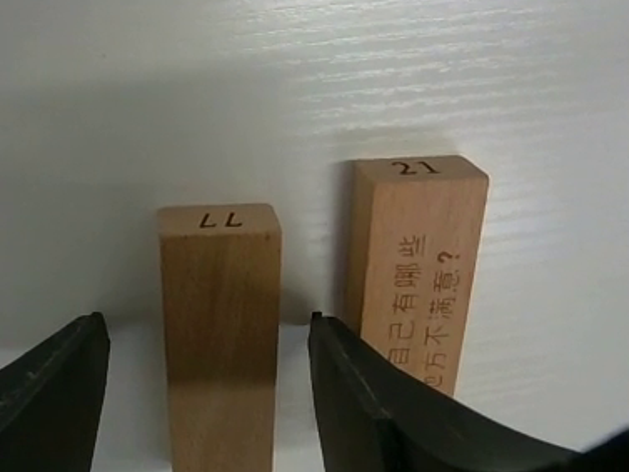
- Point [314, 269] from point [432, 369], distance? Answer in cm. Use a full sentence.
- A string stretched from point [314, 269] to point [432, 369] would measure 3.5 cm.
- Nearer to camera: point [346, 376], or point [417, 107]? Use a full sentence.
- Comparing how far point [346, 376] and point [417, 107] are from the camera, the nearer is point [346, 376].
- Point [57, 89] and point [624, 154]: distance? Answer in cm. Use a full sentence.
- The actual distance between point [57, 89] and point [624, 154] is close to 12.3 cm.
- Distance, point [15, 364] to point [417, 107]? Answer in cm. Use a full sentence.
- From point [15, 364] to point [417, 107] it is 9.2 cm.
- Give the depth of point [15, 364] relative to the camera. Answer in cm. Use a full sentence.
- Point [15, 364] appears at a camera distance of 10.2 cm.
